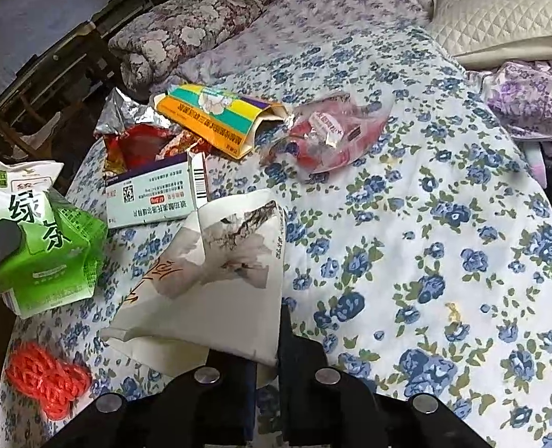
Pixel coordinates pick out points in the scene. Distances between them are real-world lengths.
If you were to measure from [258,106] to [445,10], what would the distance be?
1.895 feet

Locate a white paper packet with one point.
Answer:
(225, 281)

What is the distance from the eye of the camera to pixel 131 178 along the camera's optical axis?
235 mm

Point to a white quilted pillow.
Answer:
(518, 14)

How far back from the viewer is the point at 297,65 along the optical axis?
32.7cm

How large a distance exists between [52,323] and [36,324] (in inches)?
1.41

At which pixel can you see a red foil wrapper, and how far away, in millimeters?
(138, 142), 253 millimeters

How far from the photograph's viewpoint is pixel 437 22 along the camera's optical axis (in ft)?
1.39

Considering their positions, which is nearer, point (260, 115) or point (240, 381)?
point (240, 381)

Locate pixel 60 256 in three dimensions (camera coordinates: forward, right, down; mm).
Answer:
(147, -121, 17)

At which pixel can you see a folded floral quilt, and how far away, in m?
(189, 30), 1.045 m

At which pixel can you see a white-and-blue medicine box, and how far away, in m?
[158,194], 0.222 m

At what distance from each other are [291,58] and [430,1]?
755 millimetres

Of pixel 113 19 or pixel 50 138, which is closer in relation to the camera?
pixel 50 138

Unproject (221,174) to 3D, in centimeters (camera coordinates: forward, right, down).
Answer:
(25.1, -4.4, -4.0)

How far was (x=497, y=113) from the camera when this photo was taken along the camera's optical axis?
345 mm

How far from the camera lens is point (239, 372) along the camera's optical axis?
0.08 m

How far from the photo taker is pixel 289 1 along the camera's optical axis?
3.773 feet

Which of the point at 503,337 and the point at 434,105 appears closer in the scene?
the point at 503,337

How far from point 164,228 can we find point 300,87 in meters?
0.19

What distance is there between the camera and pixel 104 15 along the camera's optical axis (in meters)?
2.33

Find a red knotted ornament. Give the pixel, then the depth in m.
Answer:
(45, 378), 0.155 m

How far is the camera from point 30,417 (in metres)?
0.17
